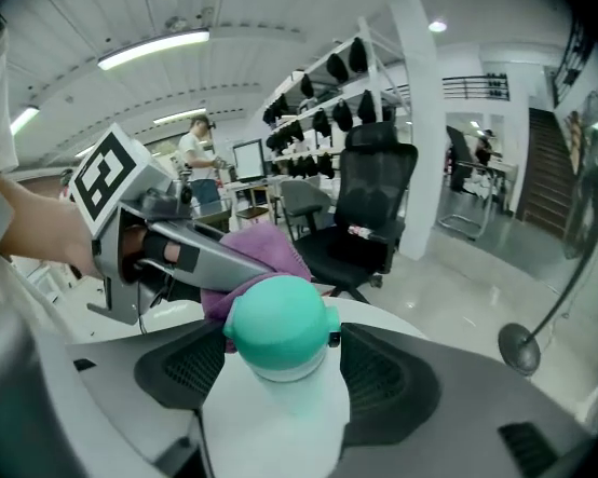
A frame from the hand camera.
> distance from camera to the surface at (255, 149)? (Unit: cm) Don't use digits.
One hundred seventy-seven centimetres
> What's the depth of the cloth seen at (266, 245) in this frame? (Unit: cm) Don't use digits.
Fifteen centimetres
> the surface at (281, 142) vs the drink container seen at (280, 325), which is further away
The surface at (281, 142)
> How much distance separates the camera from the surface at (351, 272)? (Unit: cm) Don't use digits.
Seventy-four centimetres
